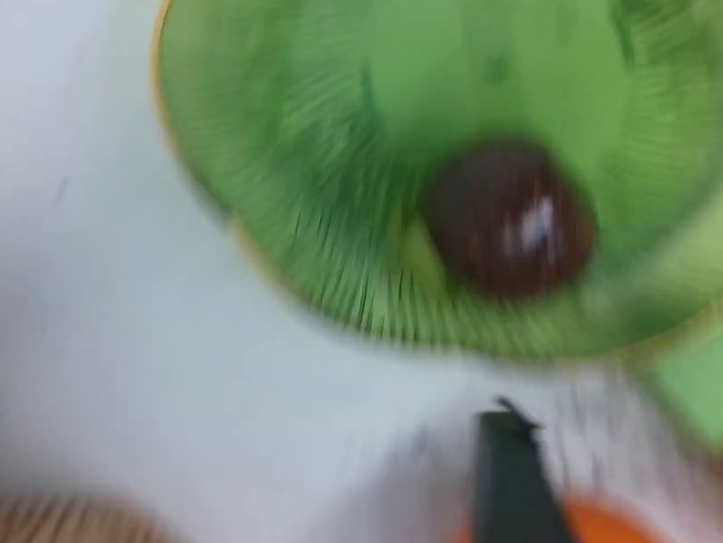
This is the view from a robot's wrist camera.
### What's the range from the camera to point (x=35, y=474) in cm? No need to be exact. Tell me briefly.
Close to 31 cm.

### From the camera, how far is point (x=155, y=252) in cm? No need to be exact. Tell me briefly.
Around 32 cm.

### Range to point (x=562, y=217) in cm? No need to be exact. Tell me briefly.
Depth: 26 cm.

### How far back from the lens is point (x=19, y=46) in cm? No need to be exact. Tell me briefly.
Roughly 34 cm from the viewpoint.

